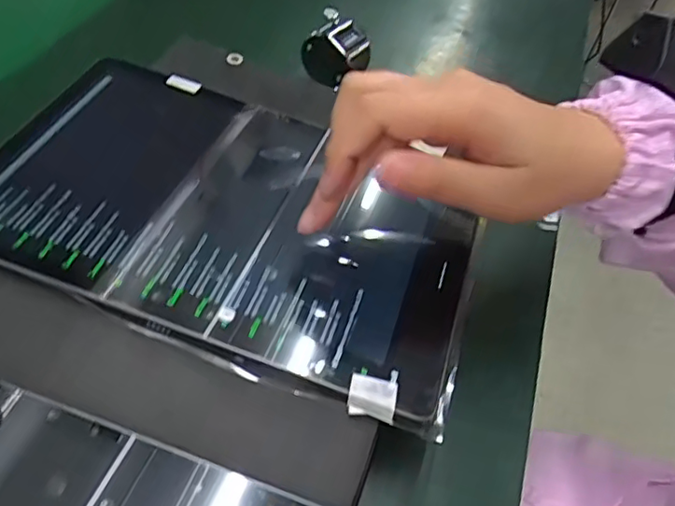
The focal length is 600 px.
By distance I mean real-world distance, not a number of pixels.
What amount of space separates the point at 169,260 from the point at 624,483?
336 mm

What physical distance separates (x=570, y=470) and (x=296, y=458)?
10.70 inches

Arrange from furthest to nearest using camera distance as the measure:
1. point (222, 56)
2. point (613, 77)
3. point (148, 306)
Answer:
point (222, 56)
point (613, 77)
point (148, 306)

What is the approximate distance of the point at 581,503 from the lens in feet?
1.291

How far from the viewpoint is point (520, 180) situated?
0.830ft

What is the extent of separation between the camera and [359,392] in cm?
25.6

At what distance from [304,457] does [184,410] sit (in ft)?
0.174

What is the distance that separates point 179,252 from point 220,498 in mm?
117

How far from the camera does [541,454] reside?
447 mm

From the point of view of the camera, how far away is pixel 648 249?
32.7cm

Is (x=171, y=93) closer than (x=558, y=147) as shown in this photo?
No

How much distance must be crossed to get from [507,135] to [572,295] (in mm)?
1134

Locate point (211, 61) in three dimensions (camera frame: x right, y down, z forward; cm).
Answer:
(-8.7, -13.2, 40.7)

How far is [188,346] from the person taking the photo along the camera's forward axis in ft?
0.844

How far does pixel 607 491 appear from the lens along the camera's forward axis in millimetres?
400

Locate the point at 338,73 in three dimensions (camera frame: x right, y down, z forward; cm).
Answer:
(0.0, -12.8, 42.3)

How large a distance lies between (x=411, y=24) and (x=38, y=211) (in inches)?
16.68

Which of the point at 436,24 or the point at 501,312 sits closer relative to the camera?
the point at 501,312

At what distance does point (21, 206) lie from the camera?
0.287 meters

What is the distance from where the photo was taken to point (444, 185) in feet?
0.823

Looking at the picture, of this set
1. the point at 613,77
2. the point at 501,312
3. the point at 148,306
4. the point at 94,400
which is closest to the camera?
the point at 94,400

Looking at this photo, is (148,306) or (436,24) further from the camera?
(436,24)

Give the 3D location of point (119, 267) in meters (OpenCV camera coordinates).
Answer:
(-0.102, 0.007, 0.274)
